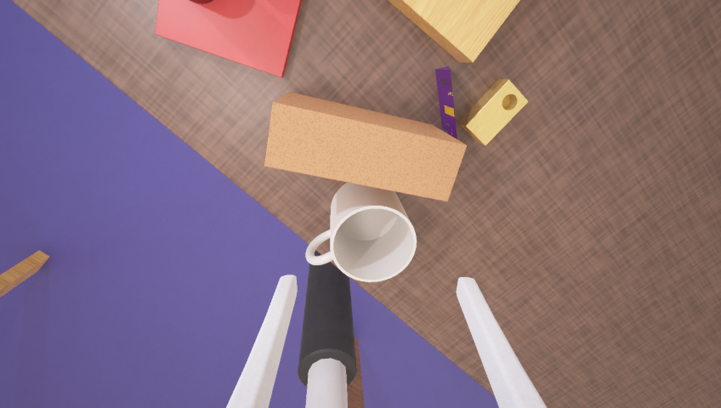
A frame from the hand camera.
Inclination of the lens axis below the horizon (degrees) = 67
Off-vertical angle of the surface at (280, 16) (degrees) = 90
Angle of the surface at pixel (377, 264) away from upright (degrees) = 0
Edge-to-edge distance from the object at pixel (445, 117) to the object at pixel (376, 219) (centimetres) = 7.5
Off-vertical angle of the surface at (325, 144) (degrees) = 90
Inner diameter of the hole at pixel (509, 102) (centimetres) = 1.8
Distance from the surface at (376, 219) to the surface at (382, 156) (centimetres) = 15.9
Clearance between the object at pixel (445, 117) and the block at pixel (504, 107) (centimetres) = 0.5
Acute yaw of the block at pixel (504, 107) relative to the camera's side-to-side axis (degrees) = 49
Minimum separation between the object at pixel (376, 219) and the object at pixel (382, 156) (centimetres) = 2.4
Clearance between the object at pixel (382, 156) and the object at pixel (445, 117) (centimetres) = 1.2
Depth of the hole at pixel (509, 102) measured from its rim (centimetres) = 1.8
